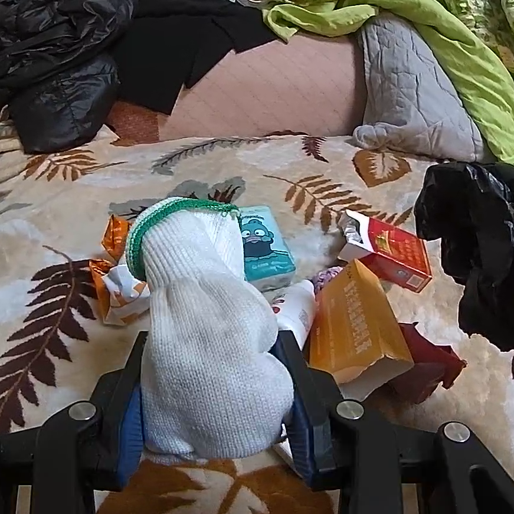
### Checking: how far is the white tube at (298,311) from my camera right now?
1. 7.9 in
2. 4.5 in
1. 7.9 in

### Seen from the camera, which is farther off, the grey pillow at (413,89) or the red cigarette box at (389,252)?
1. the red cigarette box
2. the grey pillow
2. the grey pillow

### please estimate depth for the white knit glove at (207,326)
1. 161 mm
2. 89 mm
2. 89 mm

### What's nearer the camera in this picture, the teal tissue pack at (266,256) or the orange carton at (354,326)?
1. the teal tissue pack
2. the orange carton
2. the orange carton

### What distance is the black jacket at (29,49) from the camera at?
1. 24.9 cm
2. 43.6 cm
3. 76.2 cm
2. 43.6 cm

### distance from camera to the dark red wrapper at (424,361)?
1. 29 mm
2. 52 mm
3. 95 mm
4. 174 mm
4. 174 mm

